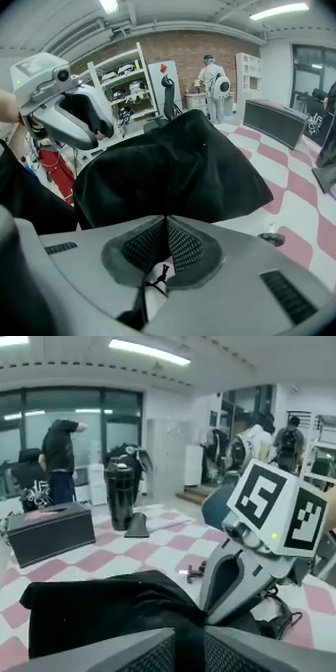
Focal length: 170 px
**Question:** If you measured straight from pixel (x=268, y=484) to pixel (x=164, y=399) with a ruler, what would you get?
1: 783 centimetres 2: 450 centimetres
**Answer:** 2: 450 centimetres

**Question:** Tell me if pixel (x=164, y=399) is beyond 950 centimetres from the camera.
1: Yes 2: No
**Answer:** 2: No

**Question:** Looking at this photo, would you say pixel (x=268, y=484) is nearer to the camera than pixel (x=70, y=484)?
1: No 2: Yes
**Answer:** 2: Yes

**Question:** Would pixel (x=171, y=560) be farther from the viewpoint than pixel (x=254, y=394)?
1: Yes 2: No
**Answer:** 2: No

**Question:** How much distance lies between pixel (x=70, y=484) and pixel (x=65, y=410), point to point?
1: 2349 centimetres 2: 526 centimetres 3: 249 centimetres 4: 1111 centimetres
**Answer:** 3: 249 centimetres

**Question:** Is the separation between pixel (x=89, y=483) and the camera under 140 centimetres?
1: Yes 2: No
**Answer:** 2: No

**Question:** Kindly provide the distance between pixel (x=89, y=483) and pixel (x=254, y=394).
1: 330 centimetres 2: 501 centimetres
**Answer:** 2: 501 centimetres

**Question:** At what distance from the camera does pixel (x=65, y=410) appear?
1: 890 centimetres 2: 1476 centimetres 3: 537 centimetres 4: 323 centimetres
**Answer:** 4: 323 centimetres

